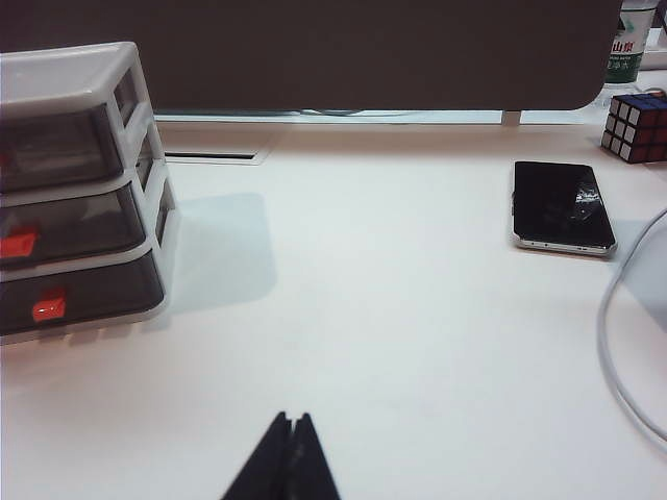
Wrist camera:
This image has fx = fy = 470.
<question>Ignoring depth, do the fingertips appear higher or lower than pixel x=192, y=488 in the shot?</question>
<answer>Higher</answer>
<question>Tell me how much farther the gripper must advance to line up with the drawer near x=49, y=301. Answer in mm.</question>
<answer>178 mm</answer>
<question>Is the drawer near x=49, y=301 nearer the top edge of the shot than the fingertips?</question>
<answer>Yes</answer>
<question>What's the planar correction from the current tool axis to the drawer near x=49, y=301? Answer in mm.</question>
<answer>Left: 182 mm, then down: 108 mm</answer>
